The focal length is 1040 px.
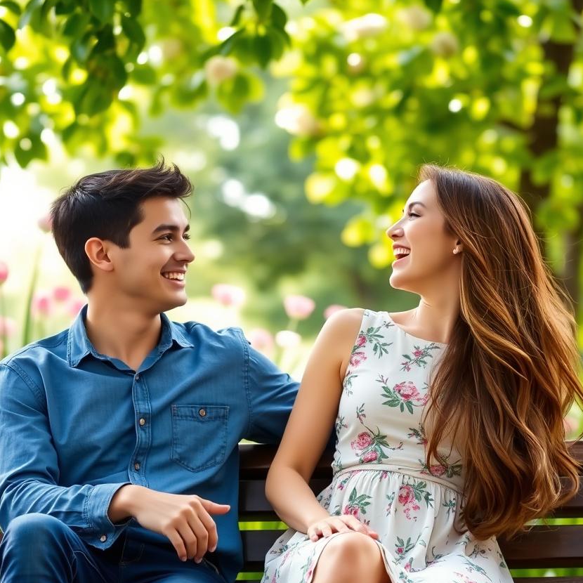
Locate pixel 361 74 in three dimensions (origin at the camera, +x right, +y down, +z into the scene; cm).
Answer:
(39, -120, 579)

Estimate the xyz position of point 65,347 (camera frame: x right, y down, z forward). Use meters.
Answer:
(-0.62, 0.15, 2.90)

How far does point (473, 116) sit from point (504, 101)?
0.21 metres

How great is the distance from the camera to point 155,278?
287 cm

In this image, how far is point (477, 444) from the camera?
268 cm

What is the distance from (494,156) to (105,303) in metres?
3.42

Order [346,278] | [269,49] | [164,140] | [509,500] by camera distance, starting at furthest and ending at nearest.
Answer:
[346,278] → [164,140] → [269,49] → [509,500]

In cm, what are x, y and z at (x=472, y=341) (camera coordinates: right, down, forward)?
(50, 14, 286)

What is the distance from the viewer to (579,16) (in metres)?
5.21

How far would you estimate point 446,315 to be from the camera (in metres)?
2.97

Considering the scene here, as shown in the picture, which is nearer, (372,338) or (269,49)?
(372,338)

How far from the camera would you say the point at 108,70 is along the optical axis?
3907mm

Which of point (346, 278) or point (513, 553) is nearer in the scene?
point (513, 553)

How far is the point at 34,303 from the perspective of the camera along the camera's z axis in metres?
4.64

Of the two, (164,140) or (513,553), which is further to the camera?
(164,140)

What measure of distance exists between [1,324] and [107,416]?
5.33ft

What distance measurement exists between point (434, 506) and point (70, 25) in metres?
2.07

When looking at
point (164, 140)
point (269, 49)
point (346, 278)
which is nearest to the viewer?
point (269, 49)

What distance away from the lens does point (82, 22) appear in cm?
363

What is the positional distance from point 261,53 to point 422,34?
88.9 inches

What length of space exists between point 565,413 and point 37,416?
1.44 metres

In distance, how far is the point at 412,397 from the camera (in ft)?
9.18

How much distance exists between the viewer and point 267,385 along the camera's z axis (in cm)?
294
